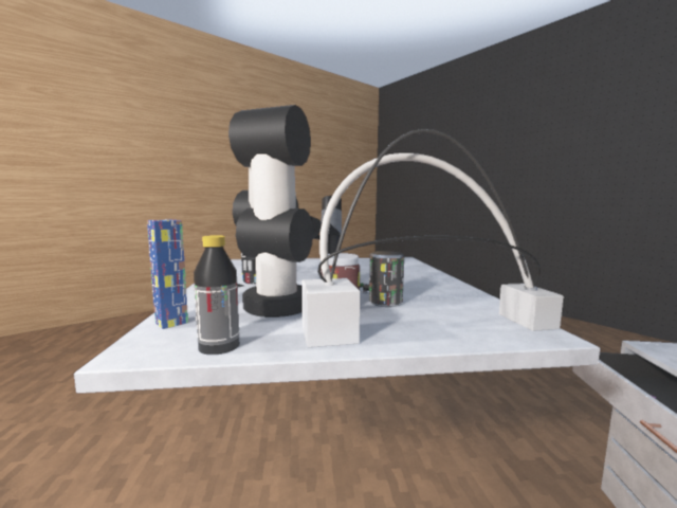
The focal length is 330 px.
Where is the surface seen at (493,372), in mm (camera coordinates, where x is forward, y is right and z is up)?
(1923, 911, -693)

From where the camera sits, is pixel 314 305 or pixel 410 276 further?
pixel 410 276

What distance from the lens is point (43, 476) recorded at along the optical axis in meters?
1.167

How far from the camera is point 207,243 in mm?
458

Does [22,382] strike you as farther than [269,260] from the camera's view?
Yes

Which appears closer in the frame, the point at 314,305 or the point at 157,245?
the point at 314,305

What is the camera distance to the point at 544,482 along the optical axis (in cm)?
116.0

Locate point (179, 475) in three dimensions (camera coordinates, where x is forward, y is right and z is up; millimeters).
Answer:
(1176, -572, -797)

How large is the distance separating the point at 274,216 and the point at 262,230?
3.4 cm

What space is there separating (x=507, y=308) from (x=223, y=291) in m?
0.513

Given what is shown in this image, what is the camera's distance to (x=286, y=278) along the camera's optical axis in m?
0.646

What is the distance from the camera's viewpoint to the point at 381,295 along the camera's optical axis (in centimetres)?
68.6

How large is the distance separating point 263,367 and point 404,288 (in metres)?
0.490

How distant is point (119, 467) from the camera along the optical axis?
1.212m

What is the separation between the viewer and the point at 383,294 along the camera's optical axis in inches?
26.92

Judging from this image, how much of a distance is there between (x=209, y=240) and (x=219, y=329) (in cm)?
12.6

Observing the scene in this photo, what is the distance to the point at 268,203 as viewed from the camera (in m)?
0.614
